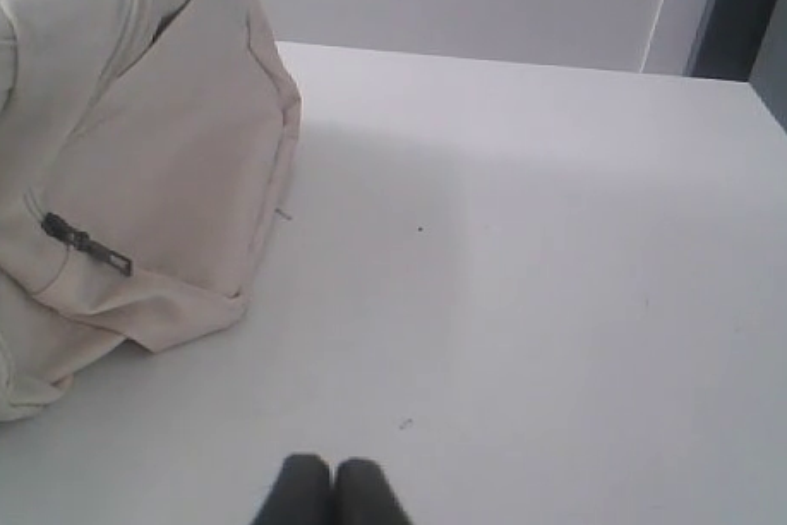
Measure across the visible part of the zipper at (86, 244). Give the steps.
Physical size ≈ 4.2 cm
Opposite edges: (44, 219), (132, 272)
Size in the image = √((132 − 44)² + (272 − 219)²) = 103 px
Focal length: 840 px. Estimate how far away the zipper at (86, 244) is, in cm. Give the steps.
Distance = focal length × physical size / size in the image = 840 × 4.2 / 103 = 34.3 cm
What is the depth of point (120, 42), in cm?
28.3
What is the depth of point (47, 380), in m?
0.341
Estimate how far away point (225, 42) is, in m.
0.430
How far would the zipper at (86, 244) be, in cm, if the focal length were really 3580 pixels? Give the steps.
Distance = focal length × physical size / size in the image = 3580 × 4.2 / 103 = 146.0 cm
